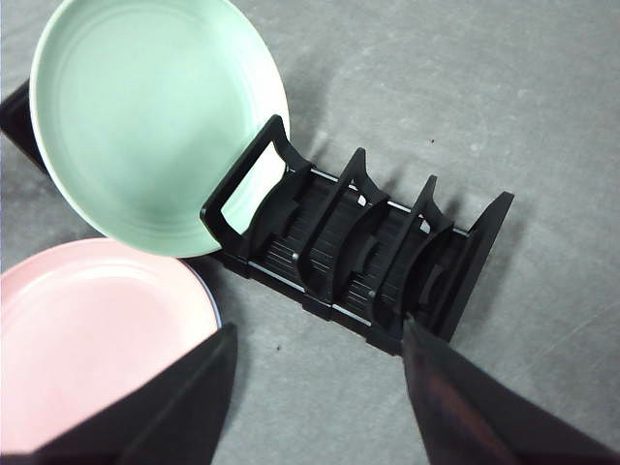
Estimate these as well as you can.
[request] In the approach direction, what's the distance between the fingertips and the green plate at pixel <153, 91>? Answer in millimeters. Digits only.
[reply] 233
[request] The gripper must shift which way to line up with the pink plate at pixel <100, 314>, left or right?
[reply] left
[request] quick check: the green plate at pixel <153, 91> left or right of the tool tip
[reply] left
[request] As the gripper's camera sees it, which way, up or down, to aim at the green plate at pixel <153, 91>?
[reply] up
[request] Given the gripper's current pointing direction, how far ahead of the fingertips is the pink plate at pixel <100, 314>? Answer in millimeters. Digits only.
[reply] 199
